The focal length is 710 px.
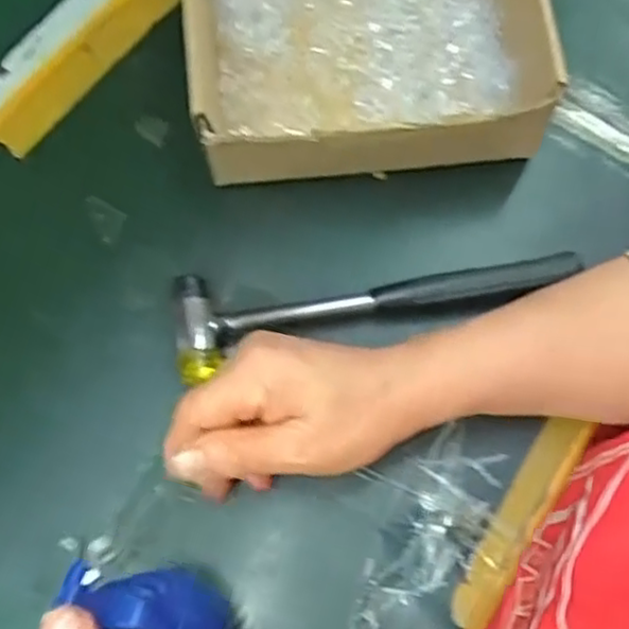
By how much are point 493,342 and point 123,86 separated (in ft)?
0.942

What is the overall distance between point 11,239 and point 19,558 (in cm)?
18.2

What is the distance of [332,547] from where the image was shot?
14.55 inches

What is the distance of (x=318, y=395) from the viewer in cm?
32.2

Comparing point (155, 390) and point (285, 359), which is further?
point (155, 390)

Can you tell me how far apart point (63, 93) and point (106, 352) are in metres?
0.172

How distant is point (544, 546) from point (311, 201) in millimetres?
245

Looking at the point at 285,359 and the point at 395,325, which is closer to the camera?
the point at 285,359

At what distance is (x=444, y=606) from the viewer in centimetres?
35.9

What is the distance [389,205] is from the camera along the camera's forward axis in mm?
446

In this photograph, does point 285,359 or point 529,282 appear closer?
point 285,359

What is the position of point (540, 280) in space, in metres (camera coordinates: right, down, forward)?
(0.132, -0.019, 0.410)

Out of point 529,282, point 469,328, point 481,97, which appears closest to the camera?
point 469,328

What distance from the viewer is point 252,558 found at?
370 mm

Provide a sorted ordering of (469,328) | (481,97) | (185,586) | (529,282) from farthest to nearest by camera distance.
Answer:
(481,97) → (529,282) → (469,328) → (185,586)

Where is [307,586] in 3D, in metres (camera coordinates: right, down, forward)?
(-0.004, 0.142, 0.365)

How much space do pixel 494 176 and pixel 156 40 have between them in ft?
0.770

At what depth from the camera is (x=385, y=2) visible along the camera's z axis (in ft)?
1.565

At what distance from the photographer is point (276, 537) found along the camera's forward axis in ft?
1.222

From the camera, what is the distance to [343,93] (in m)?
0.458

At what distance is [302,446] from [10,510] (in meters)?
0.164

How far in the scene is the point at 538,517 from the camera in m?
0.377

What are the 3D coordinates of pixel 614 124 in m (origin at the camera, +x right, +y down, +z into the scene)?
(0.196, -0.123, 0.462)
